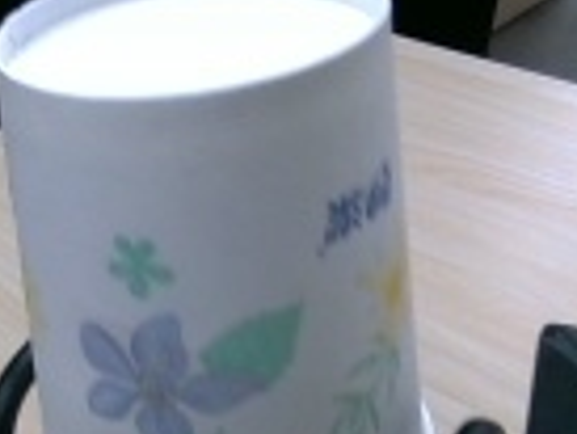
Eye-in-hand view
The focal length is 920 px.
### camera to the top cup at (212, 242) distance pls
(in cm)
11.1 cm

### camera to pixel (128, 280) distance pls
(in cm)
11.4 cm

### camera to pixel (494, 158) distance pls
(in cm)
46.3 cm

### camera to pixel (149, 267) distance pls
(in cm)
11.3 cm

### camera to pixel (111, 145) distance pls
(in cm)
10.6 cm

